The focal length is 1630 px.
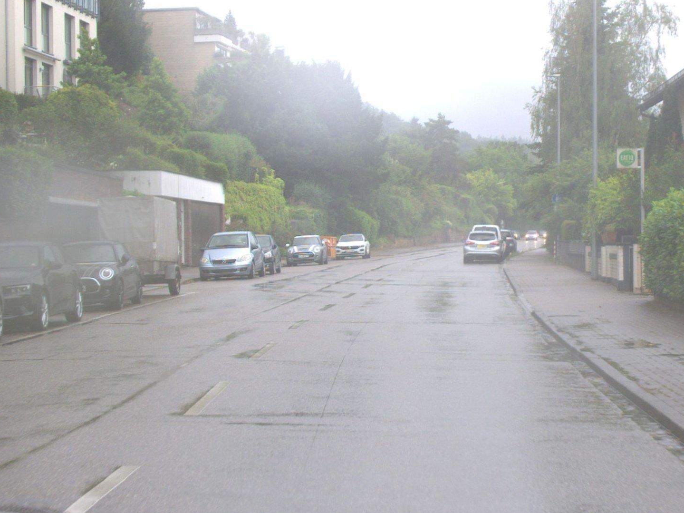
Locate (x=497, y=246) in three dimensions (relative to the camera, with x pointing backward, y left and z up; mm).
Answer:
(-75982, -7256, 448)

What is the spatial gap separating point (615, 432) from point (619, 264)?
33231mm

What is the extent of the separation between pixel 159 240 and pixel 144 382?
22.8 metres

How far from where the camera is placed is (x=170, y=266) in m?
38.7

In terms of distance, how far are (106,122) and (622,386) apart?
46075 millimetres

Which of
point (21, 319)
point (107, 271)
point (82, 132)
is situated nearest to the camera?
point (21, 319)

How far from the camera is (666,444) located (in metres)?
11.5

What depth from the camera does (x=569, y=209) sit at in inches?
2916

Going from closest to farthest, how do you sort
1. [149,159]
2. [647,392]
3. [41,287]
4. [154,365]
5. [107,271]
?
1. [647,392]
2. [154,365]
3. [41,287]
4. [107,271]
5. [149,159]

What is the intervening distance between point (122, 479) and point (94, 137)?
49.3 meters

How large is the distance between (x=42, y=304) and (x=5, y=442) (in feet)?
46.4

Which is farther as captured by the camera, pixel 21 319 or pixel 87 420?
pixel 21 319

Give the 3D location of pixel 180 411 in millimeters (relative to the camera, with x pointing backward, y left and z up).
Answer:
(-13399, 1321, -1263)

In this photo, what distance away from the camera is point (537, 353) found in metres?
19.2

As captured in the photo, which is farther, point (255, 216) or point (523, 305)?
point (255, 216)

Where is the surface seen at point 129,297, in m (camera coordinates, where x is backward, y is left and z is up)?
(-33.01, 4.30, -0.83)

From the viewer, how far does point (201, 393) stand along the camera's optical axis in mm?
14868

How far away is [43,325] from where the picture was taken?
26.9 meters

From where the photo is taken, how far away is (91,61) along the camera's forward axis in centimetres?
7783

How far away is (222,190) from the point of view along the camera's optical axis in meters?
70.0

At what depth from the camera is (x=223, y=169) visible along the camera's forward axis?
73.3 meters

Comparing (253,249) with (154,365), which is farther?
(253,249)

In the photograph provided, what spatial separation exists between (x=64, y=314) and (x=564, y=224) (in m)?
54.5
